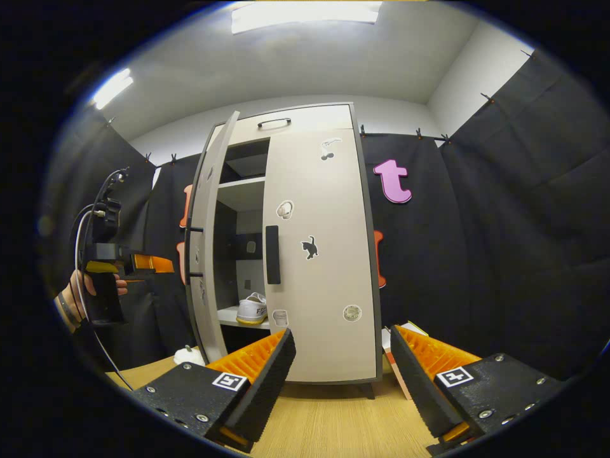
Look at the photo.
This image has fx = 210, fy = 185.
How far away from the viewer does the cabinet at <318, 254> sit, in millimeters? 467 millimeters
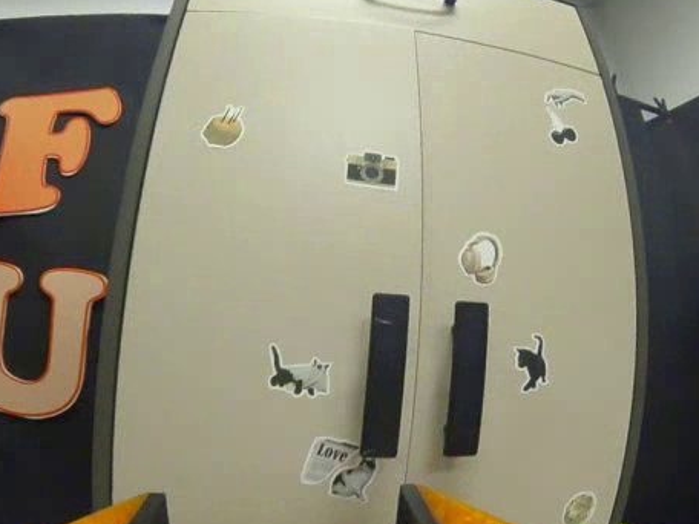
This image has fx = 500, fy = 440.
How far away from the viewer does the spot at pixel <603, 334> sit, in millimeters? 431 millimeters
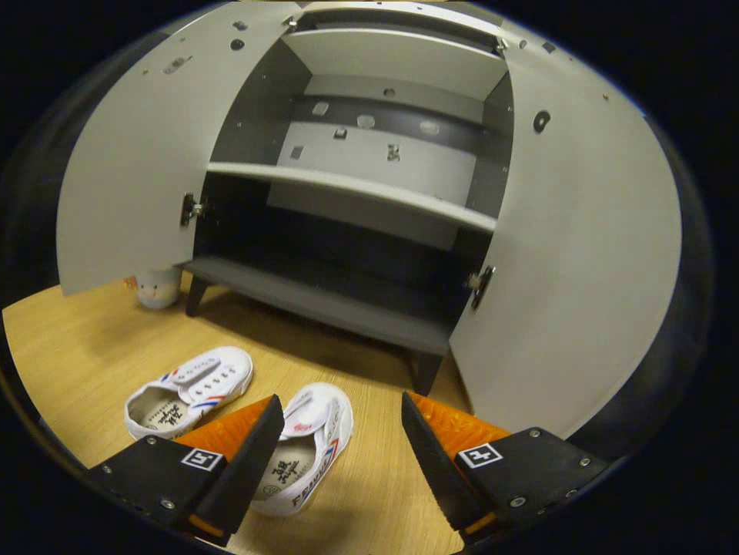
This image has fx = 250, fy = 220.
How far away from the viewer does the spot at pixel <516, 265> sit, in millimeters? 228 millimeters
